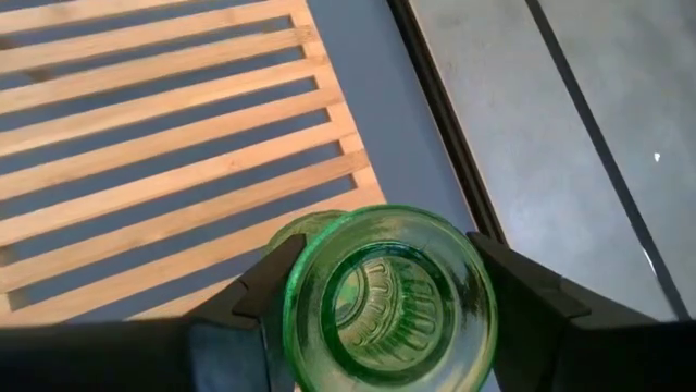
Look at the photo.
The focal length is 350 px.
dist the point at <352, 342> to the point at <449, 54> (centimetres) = 158.0
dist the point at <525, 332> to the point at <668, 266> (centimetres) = 195.1
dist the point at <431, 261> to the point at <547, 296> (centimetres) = 2.6
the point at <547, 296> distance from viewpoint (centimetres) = 6.8
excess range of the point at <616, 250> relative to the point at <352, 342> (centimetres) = 136.5
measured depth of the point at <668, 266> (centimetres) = 148.1
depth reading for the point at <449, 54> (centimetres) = 147.4
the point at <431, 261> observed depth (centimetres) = 8.6
